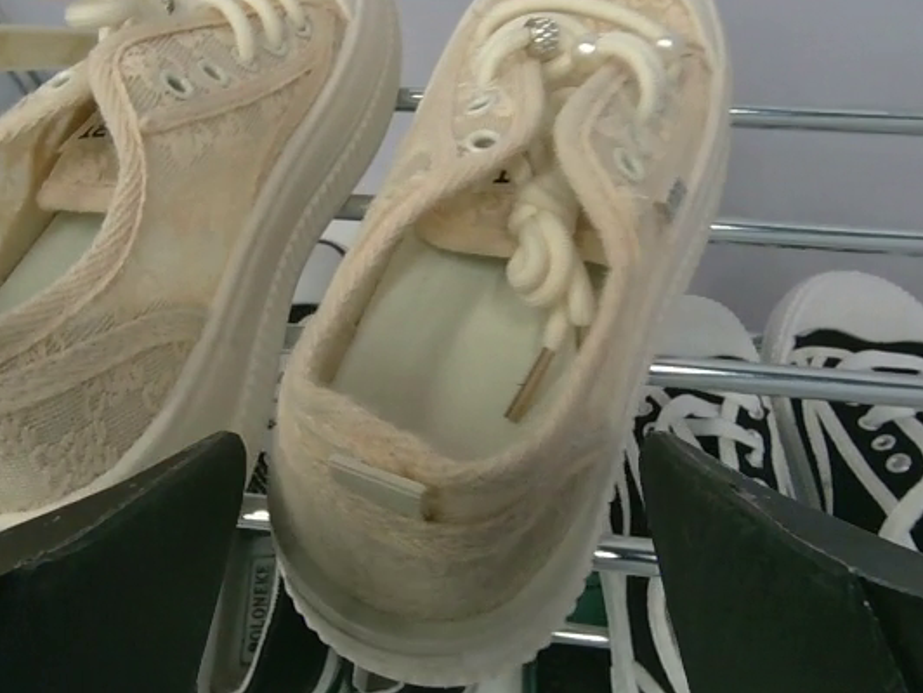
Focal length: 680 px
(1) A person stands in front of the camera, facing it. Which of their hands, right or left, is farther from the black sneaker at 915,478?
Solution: Right
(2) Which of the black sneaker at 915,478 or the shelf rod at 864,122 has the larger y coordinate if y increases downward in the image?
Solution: The black sneaker
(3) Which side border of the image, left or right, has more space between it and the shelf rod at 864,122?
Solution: Left
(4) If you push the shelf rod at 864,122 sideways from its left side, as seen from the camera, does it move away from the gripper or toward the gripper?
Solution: Away from the gripper
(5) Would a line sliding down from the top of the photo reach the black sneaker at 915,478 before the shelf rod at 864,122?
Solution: No
